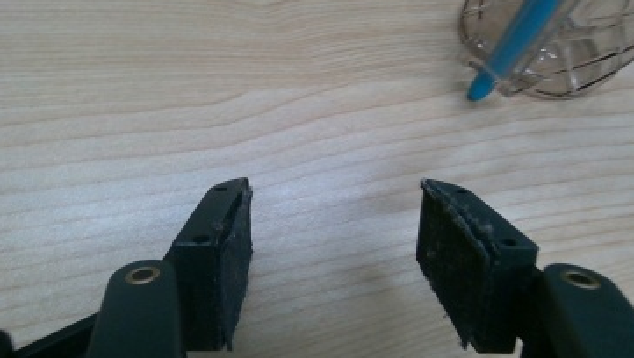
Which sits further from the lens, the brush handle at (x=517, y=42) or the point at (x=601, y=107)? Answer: The point at (x=601, y=107).
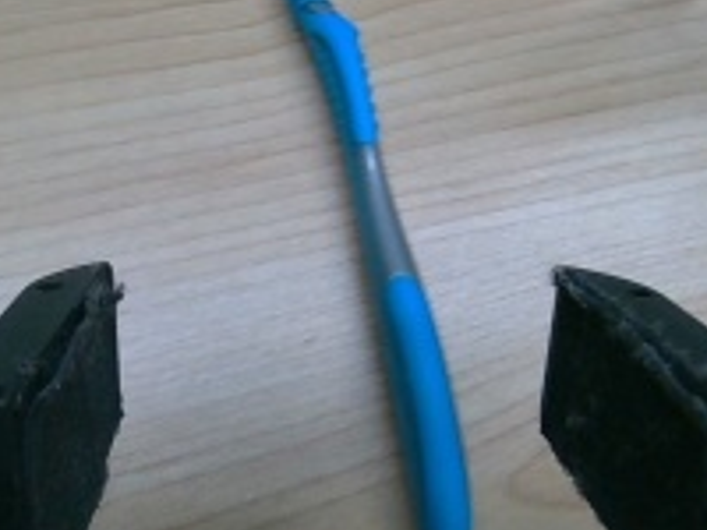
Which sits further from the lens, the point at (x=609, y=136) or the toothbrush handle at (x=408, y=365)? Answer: The point at (x=609, y=136).
